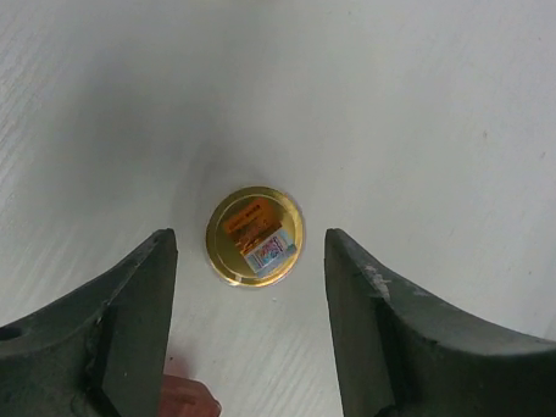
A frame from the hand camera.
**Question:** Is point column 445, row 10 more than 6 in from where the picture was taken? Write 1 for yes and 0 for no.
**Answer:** 1

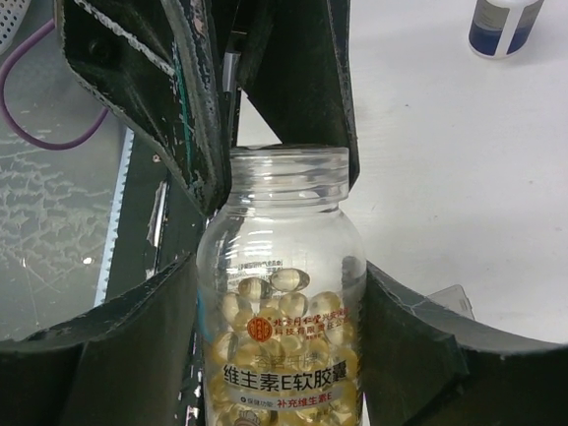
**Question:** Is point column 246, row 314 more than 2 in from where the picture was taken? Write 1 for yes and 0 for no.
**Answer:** 1

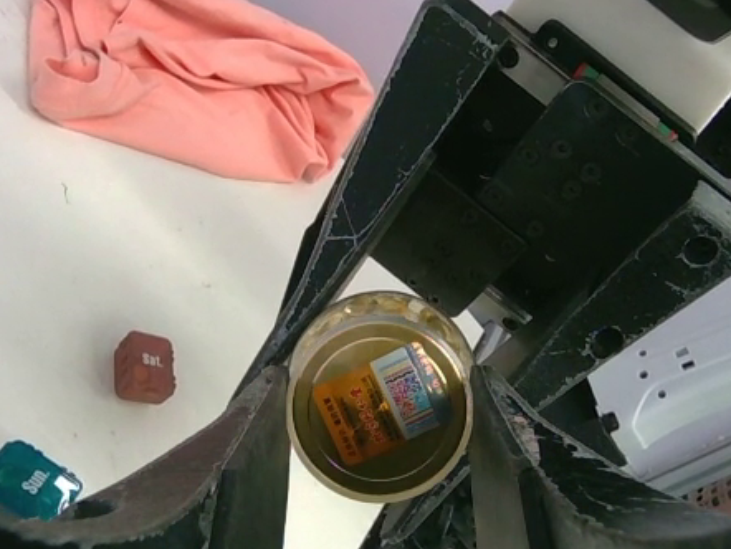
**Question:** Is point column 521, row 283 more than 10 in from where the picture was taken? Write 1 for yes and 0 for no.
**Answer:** 0

